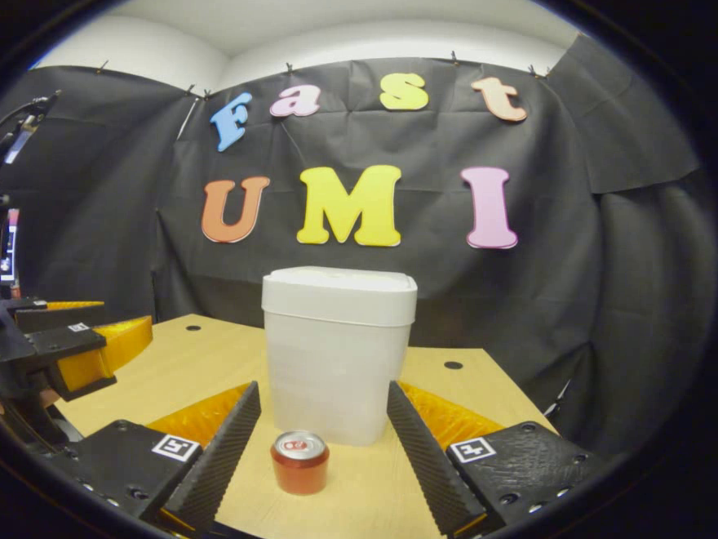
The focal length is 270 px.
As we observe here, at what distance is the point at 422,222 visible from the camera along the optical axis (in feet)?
2.606

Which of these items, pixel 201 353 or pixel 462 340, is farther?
pixel 462 340

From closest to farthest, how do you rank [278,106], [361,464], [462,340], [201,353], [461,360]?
1. [361,464]
2. [201,353]
3. [461,360]
4. [462,340]
5. [278,106]

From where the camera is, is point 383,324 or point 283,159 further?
point 283,159

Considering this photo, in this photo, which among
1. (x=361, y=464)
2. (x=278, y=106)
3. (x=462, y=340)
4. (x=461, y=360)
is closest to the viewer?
(x=361, y=464)

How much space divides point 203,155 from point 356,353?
1166 mm

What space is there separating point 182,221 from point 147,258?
0.253 metres

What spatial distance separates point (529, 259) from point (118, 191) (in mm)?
1498

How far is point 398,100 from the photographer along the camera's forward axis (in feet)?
2.611

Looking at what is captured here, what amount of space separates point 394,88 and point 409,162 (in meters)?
0.400

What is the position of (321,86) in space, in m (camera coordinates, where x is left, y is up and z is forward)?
(0.131, 0.890, 0.856)

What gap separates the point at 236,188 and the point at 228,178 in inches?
2.76

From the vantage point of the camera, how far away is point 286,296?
0.309 m

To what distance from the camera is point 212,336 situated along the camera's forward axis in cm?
72.2

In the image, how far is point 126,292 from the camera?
0.752m

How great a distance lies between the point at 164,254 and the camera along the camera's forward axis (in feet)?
3.030

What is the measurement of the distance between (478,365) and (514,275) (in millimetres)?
329

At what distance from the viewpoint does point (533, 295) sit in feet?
2.340

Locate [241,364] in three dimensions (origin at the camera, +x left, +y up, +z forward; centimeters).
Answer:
(28.7, -27.2, 56.9)

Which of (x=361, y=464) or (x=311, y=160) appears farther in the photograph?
(x=311, y=160)

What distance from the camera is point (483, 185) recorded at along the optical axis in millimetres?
731

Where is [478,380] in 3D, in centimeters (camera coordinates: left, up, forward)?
(-31.5, -31.5, 56.6)

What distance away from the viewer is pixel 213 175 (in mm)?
916
